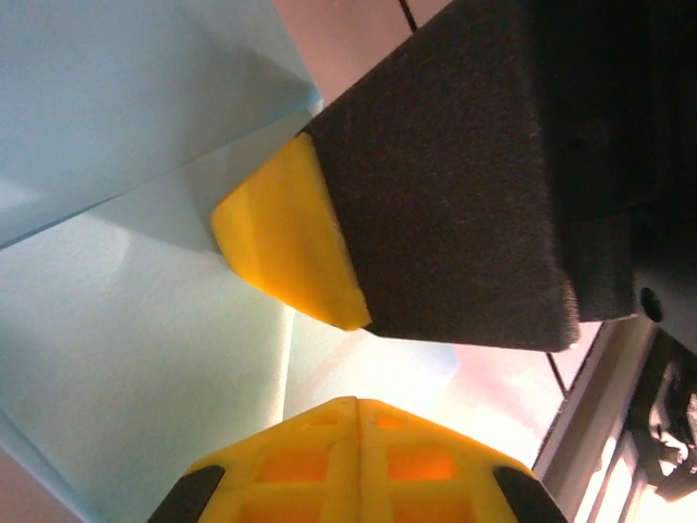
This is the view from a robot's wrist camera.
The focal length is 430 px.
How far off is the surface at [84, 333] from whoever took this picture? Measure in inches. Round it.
roughly 3 in
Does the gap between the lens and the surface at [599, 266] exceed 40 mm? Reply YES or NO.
YES
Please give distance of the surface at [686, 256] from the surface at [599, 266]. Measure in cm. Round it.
roughly 1 cm
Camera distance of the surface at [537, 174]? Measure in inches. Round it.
roughly 2 in
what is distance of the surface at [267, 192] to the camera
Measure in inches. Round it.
roughly 3 in
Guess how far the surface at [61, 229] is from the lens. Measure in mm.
roughly 77 mm
